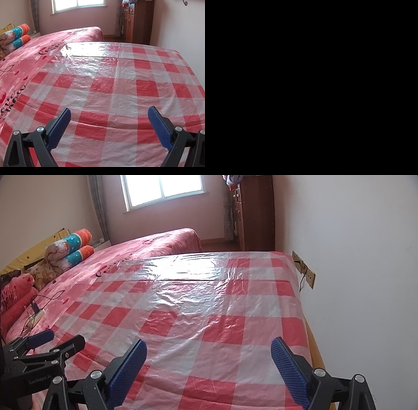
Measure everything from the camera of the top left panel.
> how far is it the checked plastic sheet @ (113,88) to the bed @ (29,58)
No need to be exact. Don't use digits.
eighty-three centimetres
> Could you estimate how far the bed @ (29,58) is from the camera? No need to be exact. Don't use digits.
sixty-eight centimetres
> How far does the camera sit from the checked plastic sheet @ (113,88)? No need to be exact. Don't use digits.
twenty-four centimetres
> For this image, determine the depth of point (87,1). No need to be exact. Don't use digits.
one hundred eighty-five centimetres
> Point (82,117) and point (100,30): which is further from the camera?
point (100,30)
